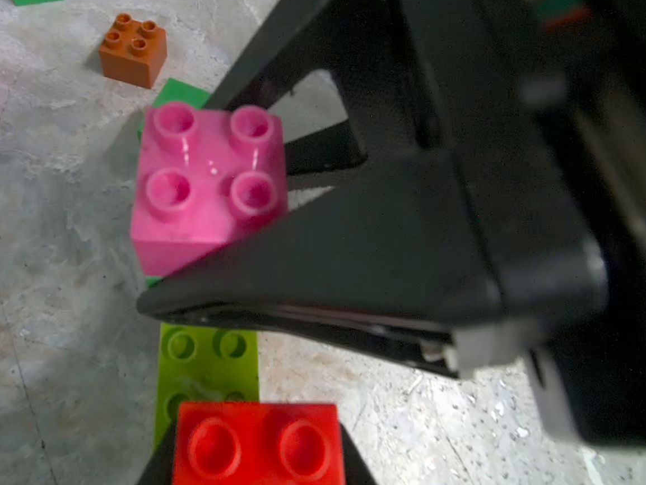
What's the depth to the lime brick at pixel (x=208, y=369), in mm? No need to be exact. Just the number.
101
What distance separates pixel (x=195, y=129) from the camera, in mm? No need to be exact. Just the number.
71
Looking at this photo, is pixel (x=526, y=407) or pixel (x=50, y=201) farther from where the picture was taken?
pixel (x=526, y=407)
